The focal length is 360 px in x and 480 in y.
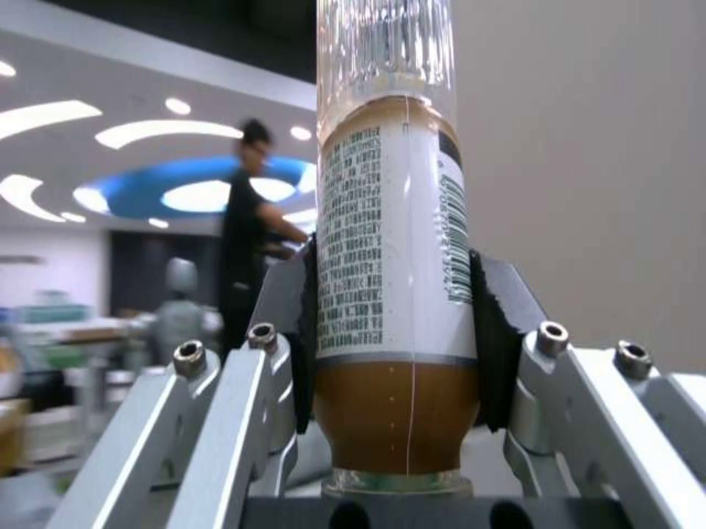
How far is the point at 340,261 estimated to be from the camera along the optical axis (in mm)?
111
